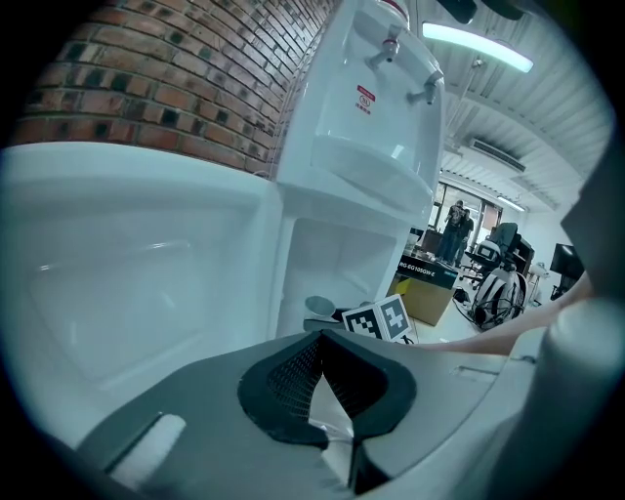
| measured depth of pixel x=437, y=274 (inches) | 18.3 |
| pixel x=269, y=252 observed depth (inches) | 6.3 |
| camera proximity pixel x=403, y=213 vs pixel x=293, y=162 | pixel x=293, y=162 |
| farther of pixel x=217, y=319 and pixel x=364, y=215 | pixel x=364, y=215 |
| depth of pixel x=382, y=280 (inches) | 12.2 |
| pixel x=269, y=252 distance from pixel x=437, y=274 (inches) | 23.9 |
